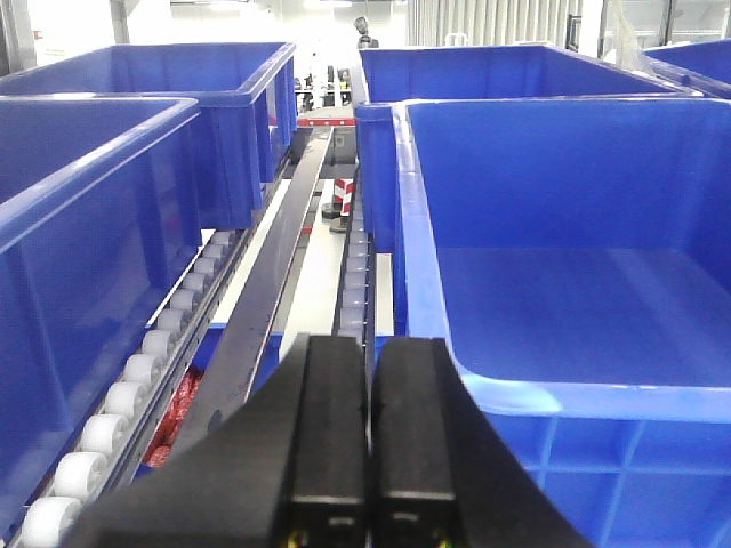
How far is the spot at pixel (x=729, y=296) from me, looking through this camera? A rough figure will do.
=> 21 in
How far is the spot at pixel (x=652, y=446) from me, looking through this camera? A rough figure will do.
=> 8 in
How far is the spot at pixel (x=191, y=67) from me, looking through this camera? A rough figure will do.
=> 41 in
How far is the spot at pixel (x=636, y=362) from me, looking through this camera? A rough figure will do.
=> 17 in
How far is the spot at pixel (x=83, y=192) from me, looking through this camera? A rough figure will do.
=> 15 in
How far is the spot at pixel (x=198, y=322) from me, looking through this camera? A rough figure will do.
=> 22 in
